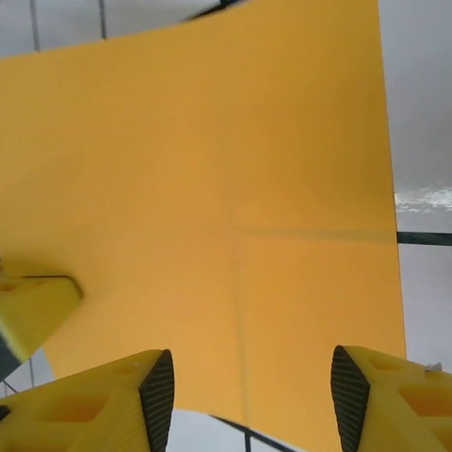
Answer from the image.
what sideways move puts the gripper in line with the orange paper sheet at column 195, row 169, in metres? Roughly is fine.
left 0.03

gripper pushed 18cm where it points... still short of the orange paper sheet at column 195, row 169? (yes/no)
No

